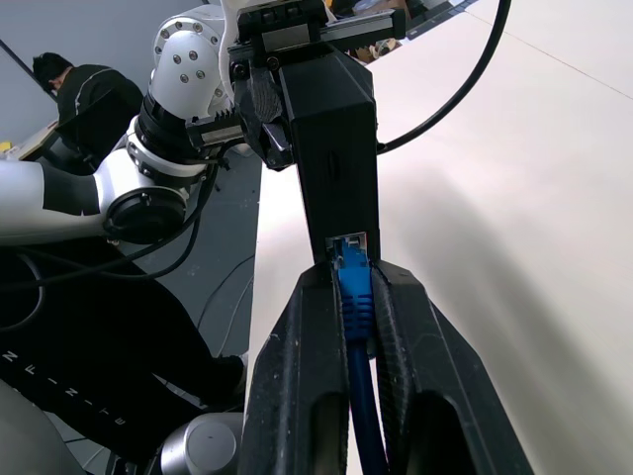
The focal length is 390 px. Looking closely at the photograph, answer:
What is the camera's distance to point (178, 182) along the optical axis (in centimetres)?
30.0

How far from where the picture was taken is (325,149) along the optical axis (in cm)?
9.1

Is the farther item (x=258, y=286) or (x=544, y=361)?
(x=258, y=286)

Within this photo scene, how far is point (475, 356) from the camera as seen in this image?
0.215 feet

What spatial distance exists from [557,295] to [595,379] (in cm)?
6.1

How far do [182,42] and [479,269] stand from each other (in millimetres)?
269

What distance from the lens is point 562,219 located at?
0.989 ft

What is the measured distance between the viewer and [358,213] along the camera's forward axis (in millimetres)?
99

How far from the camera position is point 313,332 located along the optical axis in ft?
0.209

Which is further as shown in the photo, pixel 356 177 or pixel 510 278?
pixel 510 278

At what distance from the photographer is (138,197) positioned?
293 mm

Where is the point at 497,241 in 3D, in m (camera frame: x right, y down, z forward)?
(0.157, 0.005, 0.319)

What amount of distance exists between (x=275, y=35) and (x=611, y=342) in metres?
0.254

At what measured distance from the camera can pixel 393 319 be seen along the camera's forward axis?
2.72 inches

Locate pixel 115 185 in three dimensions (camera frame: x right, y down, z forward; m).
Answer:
(-0.146, -0.038, 0.296)

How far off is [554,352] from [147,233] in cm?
29.9

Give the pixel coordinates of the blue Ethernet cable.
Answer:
(355, 296)

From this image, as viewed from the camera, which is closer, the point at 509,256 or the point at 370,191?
the point at 370,191
